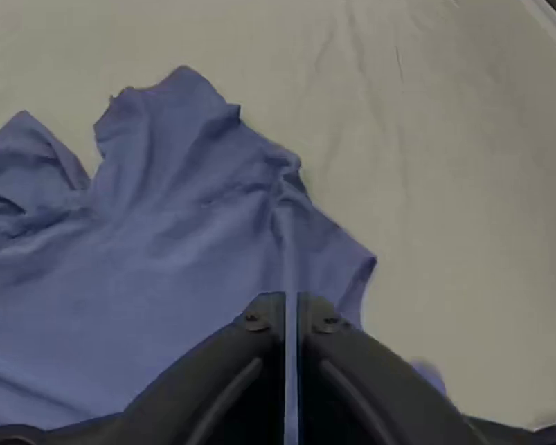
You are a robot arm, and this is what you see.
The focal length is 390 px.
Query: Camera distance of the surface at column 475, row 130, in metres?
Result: 0.402 metres
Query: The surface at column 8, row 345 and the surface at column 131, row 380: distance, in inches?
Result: 4.7 inches
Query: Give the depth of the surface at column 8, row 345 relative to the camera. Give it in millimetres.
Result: 284 millimetres
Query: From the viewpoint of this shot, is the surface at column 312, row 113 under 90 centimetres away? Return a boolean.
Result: true
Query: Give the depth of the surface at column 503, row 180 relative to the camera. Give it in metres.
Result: 0.366 metres
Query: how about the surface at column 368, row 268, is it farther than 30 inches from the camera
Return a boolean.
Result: false
